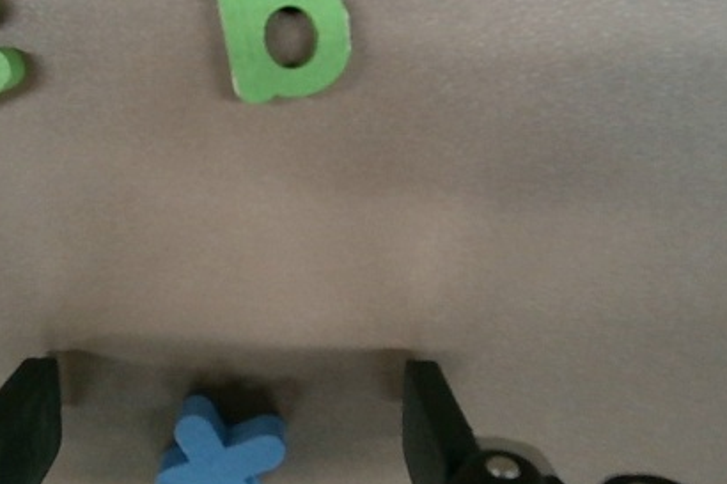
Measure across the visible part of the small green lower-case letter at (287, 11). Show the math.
Actual span: about 2.3 cm
Opposite edges: (221, 24), (341, 1)
Span in pixels = sqrt((341 - 221)^2 + (24 - 1)^2) = 122 px
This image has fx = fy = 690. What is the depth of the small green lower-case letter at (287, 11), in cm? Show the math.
Depth = focal length * actual span / span in pixels = 690 * 2.3 / 122 = 13.0 cm
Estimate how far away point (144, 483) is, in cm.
15.6
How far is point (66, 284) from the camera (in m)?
0.148
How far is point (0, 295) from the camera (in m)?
0.148
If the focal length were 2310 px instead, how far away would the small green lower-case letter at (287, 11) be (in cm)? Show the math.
Depth = focal length * actual span / span in pixels = 2310 * 2.3 / 122 = 43.5 cm
